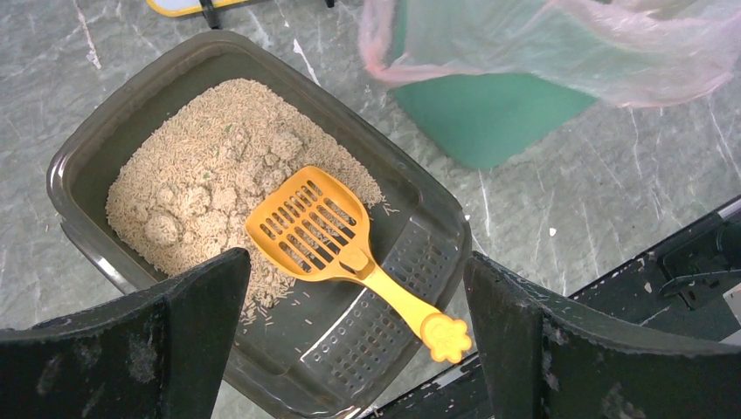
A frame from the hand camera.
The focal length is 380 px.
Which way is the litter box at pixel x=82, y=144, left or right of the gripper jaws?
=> Left
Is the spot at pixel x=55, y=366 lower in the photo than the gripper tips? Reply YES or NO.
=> YES
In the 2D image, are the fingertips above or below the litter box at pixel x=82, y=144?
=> Below
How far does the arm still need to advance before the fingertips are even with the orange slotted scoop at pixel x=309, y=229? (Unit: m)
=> 0.159 metres
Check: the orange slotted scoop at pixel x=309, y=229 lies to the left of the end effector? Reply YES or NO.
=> YES
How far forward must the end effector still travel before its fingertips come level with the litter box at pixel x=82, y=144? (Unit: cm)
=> 14.9 centimetres
